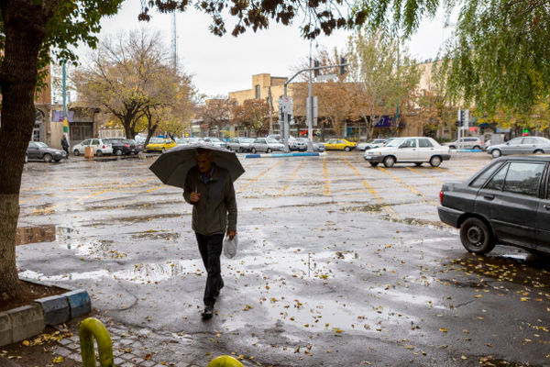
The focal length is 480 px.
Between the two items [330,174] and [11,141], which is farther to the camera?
[330,174]

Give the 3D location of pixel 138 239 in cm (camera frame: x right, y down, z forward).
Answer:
(-242, 100, 860)

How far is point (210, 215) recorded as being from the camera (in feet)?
16.9

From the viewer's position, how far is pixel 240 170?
537 centimetres

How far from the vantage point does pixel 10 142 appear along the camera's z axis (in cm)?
494

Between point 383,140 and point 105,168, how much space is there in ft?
95.8

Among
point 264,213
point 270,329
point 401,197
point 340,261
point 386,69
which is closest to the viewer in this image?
point 270,329

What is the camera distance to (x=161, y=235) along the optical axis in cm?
897

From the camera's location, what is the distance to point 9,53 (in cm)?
480

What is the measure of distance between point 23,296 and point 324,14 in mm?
5755

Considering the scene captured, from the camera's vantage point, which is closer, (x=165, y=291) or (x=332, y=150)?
(x=165, y=291)

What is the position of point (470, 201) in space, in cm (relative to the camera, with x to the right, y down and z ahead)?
(303, 28, 748)

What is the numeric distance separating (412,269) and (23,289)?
191 inches

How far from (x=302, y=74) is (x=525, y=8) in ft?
165

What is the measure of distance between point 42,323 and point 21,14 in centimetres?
303

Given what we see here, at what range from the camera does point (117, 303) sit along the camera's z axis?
5477 mm

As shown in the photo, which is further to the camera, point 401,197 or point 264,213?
point 401,197

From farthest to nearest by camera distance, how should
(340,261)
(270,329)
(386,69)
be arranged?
(386,69) > (340,261) > (270,329)

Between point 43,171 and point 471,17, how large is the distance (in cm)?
2435

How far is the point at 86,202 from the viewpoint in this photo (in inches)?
535

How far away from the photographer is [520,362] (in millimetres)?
3994

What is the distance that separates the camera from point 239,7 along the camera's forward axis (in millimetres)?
8211

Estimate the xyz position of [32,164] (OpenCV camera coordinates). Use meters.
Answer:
(-16.14, -1.25, 32.16)
